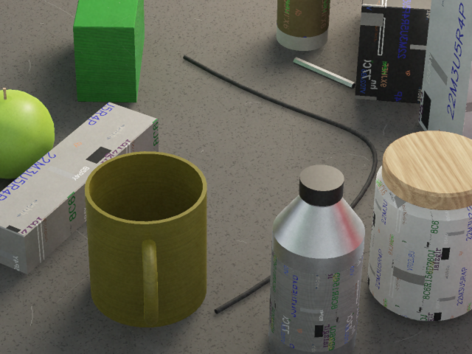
Tell me if the mug at pixel (147, 254) is farther away than the box at pixel (392, 50).
no
So how far away from us is point (205, 290) in this picture? (Unit: metres) Answer in a sentence.
Point (205, 290) sits 1.079 m from the camera.
Based on this photo, what's the distance between the mug at pixel (147, 254) and the box at pixel (392, 50)? (Unit: metres) Answer in a sentence.
The mug at pixel (147, 254) and the box at pixel (392, 50) are 0.384 m apart.
Distance, point (124, 276) to point (383, 178)? (Unit: metres) Answer in a sentence.
Point (383, 178) lies at a distance from point (124, 276) of about 0.199 m.
Depth estimate for point (28, 108), please. (Unit: metres) Answer in a sentence.
The distance between the camera and point (28, 108) comes out to 1.170 m.
Tell me how far it is between point (107, 199) and point (28, 108). (Unit: metres) Answer in a sentence.
From point (107, 199) to point (28, 108) it is 0.142 m.
